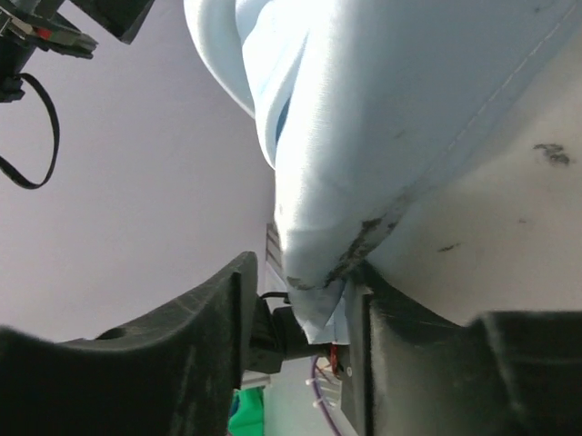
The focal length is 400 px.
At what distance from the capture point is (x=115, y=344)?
63 millimetres

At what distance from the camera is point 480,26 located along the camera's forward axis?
0.076 m

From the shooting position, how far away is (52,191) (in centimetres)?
62.5

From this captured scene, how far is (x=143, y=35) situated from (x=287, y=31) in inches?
23.48

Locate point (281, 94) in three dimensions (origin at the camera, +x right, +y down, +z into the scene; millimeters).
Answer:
(-3, -35, 112)

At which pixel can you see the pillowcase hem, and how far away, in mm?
[323,272], 120 mm

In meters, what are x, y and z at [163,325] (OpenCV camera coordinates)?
(-0.026, 0.022, 0.081)

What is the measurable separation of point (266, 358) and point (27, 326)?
0.464m

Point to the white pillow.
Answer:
(559,182)

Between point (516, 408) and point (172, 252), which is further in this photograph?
point (172, 252)

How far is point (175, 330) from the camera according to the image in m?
0.077

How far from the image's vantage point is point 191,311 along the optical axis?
89 millimetres

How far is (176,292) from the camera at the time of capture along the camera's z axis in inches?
28.44

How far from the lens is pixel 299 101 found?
0.092 meters

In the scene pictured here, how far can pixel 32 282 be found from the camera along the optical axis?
645mm

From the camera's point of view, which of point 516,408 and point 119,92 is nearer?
point 516,408

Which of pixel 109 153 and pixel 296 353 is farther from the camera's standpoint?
pixel 109 153

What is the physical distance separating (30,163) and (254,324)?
1.445 ft

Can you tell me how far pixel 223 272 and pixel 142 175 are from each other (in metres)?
0.587
